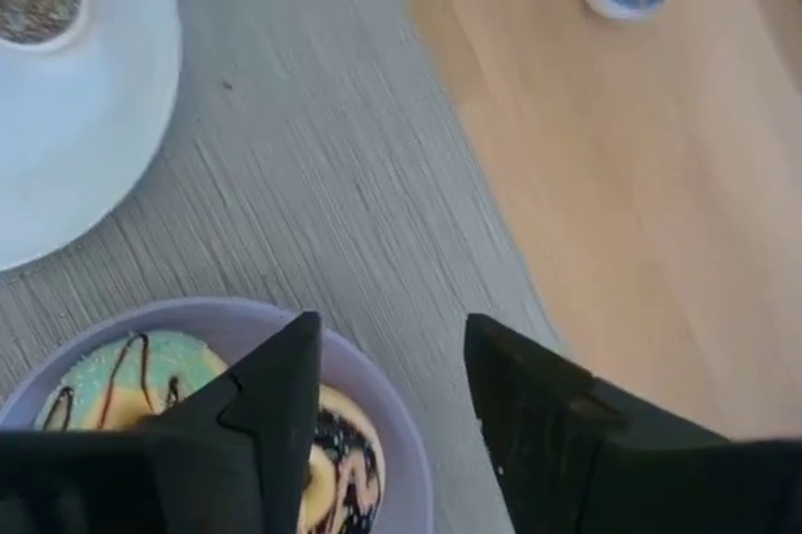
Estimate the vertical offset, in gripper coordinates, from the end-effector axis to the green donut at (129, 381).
50 mm down
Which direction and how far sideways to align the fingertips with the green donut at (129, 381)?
97 mm left
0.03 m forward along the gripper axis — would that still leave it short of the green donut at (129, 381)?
yes
